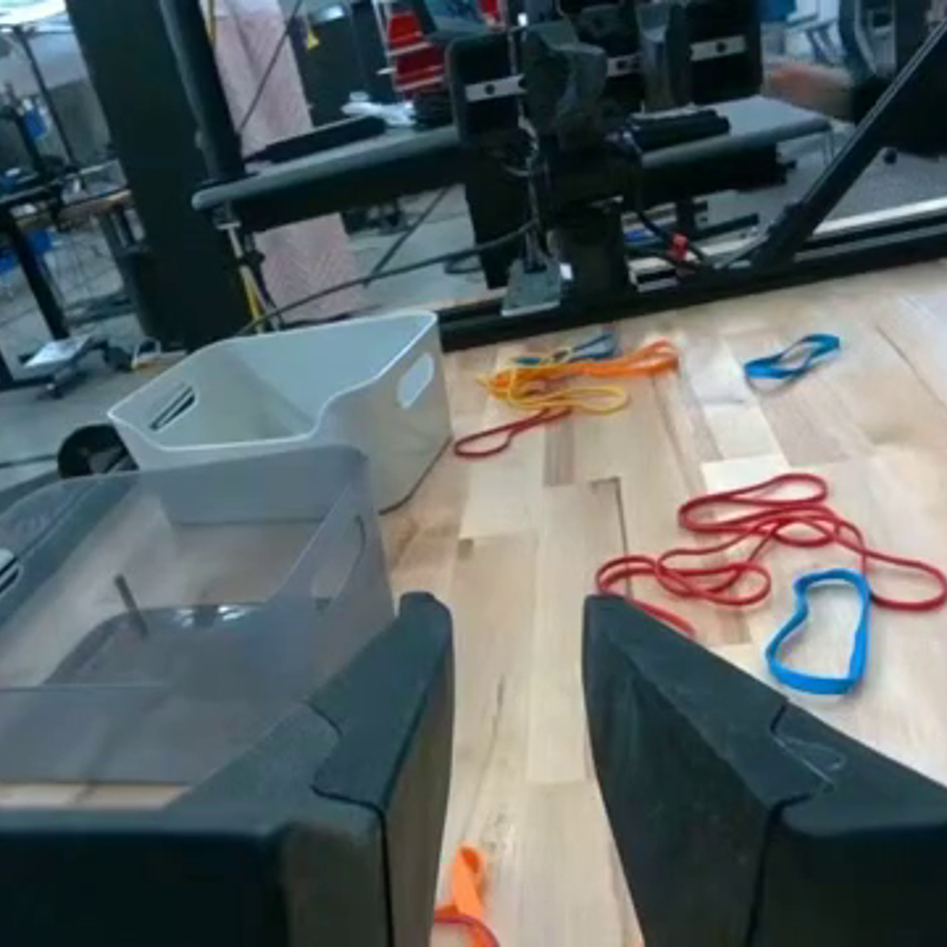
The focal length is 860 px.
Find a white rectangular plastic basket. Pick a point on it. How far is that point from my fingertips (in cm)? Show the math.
Where the fingertips would meet: pixel (520, 630), depth ≈ 11.0 cm
White rectangular plastic basket: pixel (256, 393), depth ≈ 64.2 cm
Forward = object depth - fingertip depth = 64.2 - 11.0 = 53.2 cm
Right of the fingertips ≈ -14.9 cm
Down from the fingertips ≈ -8.5 cm
Distance = √(forward² + right² + down²) = √(53.2² + (-14.9)² + (-8.5)²) = 55.9 cm
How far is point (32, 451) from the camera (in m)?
3.699
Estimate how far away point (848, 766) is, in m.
0.063
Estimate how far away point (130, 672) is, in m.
0.418
